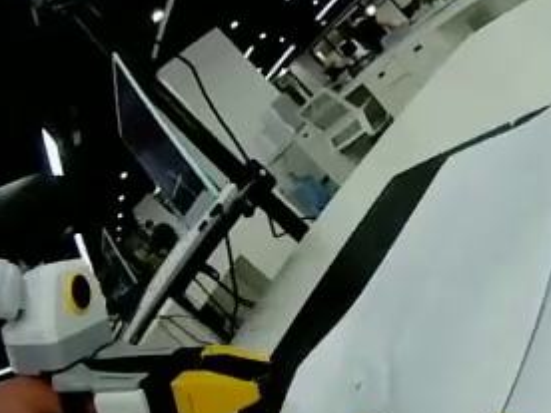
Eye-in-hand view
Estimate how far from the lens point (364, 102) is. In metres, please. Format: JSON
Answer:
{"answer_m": 3.24}
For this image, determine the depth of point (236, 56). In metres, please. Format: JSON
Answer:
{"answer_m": 4.94}
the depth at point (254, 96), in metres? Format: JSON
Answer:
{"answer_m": 4.77}
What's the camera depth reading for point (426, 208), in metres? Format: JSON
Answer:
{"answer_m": 0.34}
